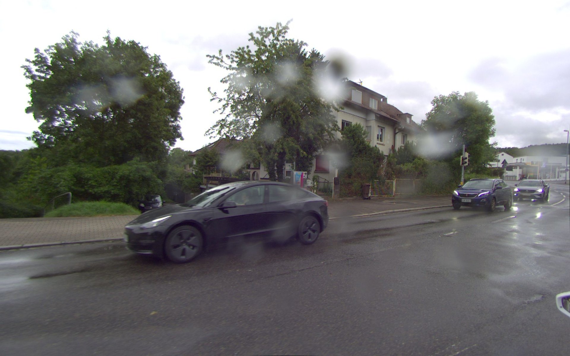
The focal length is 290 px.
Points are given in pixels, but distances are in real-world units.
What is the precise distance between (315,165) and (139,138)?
1416cm

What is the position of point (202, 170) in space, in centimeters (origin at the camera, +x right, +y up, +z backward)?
(-1022, 110, -3531)

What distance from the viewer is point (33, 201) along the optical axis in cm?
2222

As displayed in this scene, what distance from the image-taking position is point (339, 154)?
61.1ft

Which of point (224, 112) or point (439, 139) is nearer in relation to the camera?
point (224, 112)

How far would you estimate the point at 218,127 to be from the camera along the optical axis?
18964 mm

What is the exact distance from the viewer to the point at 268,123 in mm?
17301

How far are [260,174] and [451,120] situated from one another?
1858 cm

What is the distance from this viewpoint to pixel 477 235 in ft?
25.8

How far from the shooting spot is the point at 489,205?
14.7m

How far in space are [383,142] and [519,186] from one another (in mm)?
11189

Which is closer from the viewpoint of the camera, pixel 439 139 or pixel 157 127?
pixel 157 127

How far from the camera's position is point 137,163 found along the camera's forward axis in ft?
59.4

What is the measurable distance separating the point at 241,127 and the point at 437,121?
1629cm

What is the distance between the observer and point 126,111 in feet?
74.6

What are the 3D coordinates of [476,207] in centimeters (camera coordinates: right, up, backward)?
(955, -133, -1476)

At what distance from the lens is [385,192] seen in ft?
64.3

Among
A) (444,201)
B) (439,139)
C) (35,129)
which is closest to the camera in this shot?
(444,201)

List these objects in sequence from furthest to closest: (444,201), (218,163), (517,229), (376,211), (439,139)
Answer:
(218,163) → (439,139) → (444,201) → (376,211) → (517,229)

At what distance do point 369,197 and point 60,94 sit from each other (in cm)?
2111

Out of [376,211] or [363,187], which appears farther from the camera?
[363,187]

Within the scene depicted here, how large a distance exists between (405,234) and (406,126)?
2466cm

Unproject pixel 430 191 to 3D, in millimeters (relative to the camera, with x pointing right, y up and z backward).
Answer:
(11099, -827, -22650)
